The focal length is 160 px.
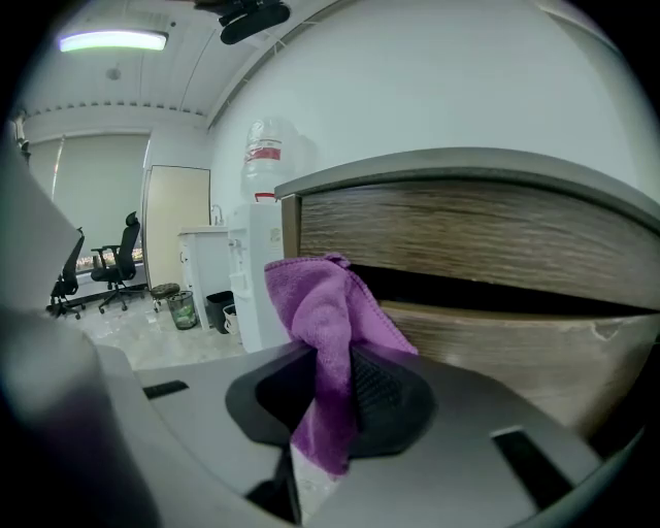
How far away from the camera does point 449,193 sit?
64mm

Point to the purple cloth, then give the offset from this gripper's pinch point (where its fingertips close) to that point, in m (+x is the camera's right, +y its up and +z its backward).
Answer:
(325, 310), offset (0.003, 0.023, 0.008)

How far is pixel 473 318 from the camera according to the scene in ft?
0.211

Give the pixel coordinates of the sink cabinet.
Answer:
(485, 279)

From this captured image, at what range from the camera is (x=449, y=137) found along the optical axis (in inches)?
14.06

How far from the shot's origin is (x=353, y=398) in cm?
8.9

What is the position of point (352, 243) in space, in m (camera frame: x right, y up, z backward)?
(0.013, 0.013, -0.100)

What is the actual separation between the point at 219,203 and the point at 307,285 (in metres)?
2.250

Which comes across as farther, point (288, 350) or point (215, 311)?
point (215, 311)

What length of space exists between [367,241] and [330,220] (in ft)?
0.105

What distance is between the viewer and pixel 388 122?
0.463 meters

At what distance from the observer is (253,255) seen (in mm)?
602

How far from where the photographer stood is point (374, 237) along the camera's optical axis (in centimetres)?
9.1

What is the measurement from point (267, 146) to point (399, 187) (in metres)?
0.802

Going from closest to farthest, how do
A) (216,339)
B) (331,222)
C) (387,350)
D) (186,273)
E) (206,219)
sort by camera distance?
1. (387,350)
2. (331,222)
3. (216,339)
4. (186,273)
5. (206,219)

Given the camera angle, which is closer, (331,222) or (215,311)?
(331,222)

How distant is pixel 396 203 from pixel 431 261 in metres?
0.037

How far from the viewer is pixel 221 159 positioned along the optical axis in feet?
5.228

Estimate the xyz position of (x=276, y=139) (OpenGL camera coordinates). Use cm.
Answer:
(-26.4, 59.9, -61.4)
